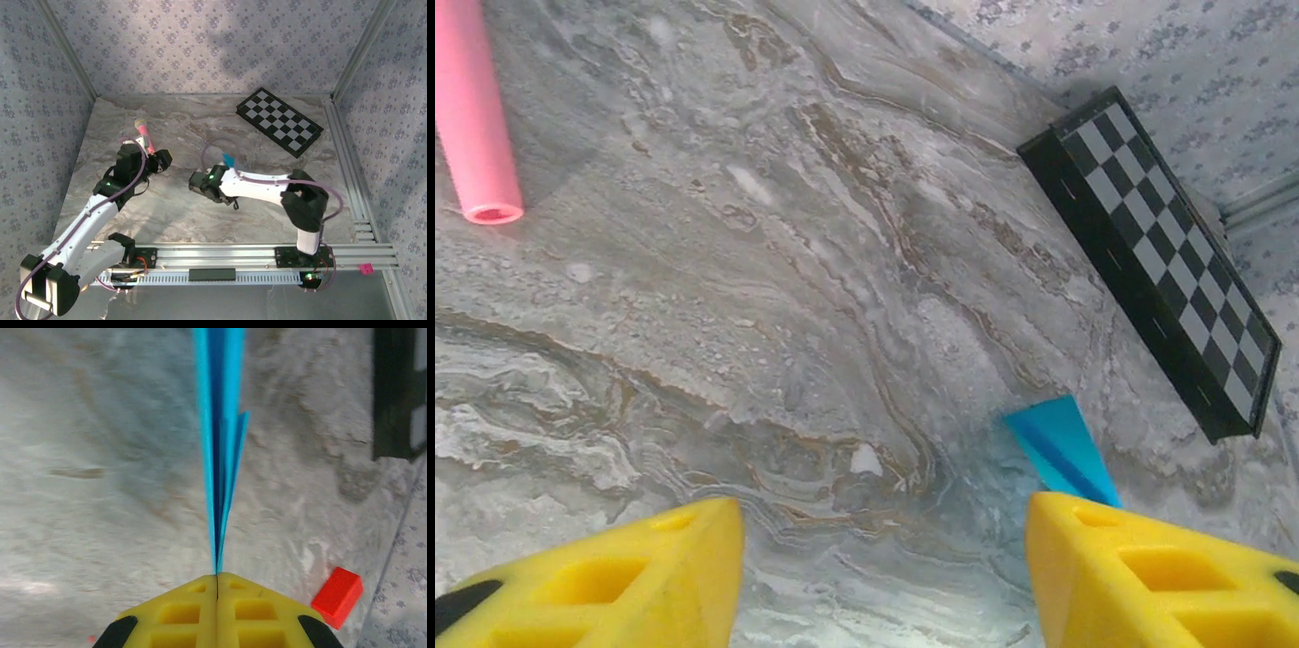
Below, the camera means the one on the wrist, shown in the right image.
approach-axis distance from the gripper tips to the pink stick located at (x=476, y=110) (cm): 17
in-plane offset from the gripper's centerline to the pink stick located at (x=476, y=110) (cm): 17 to the left and 6 up
